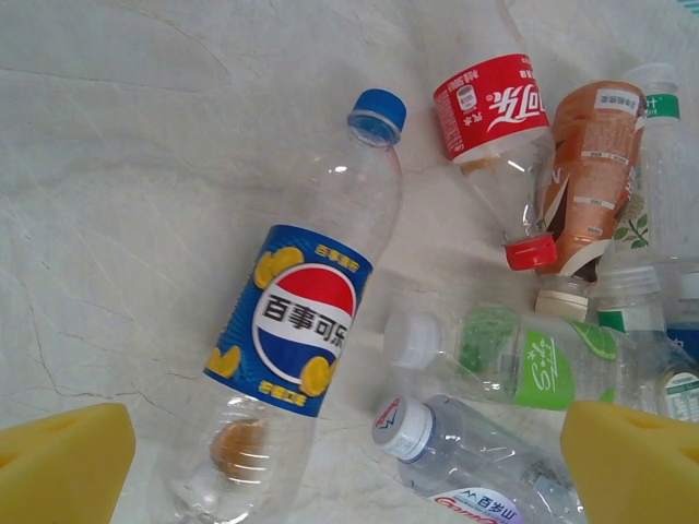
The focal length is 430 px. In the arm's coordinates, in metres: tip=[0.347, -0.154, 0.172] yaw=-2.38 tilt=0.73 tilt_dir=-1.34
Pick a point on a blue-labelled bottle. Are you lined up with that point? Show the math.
Blue-labelled bottle: at (300, 328)
Spot straight below the gripper: (253, 381)
Error right in the image ≈ 0.019 m
Error up in the image ≈ 0.022 m
Image right, in the arm's axes = (cos(yaw), sin(yaw)) = (cos(-2.38), sin(-2.38)) = (-0.724, -0.690)
Image up, in the arm's axes = (-sin(yaw), cos(yaw)) = (0.690, -0.724)
Move = error right · image right + error up · image up = 0.019 · (-0.724, -0.690) + 0.022 · (0.690, -0.724) = (0.001, -0.029) m
Goal = tip + move = (0.347, -0.154) + (0.001, -0.029) = (0.348, -0.183) m
Length of the move = √(0.001² + (-0.029)²) = 0.029 m
Lined up (within 0.02 m)? 0.029 ≥ 0.02, so no
